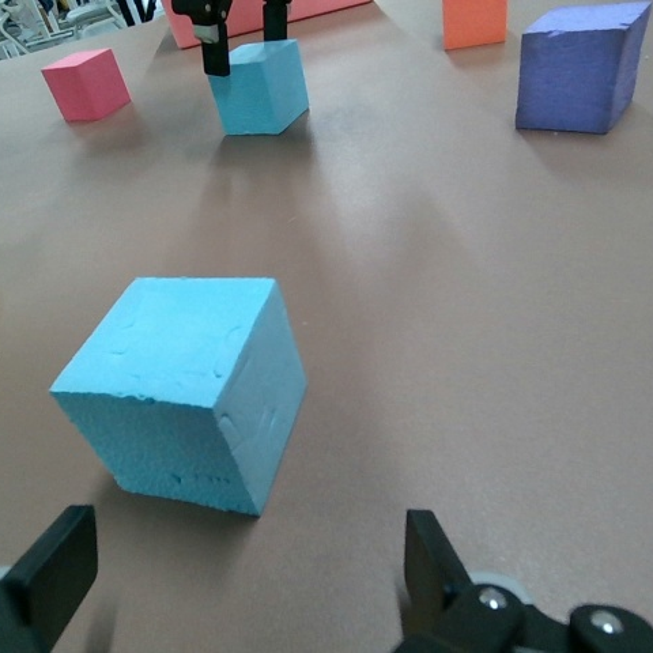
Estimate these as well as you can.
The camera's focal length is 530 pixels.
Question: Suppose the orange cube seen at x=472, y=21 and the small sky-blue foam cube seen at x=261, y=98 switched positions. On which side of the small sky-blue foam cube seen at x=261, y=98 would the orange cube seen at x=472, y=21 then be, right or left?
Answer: left

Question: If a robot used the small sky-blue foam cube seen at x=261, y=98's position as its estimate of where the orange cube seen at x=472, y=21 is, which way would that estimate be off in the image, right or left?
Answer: left

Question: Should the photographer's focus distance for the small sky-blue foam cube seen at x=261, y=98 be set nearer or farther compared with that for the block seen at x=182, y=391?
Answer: farther

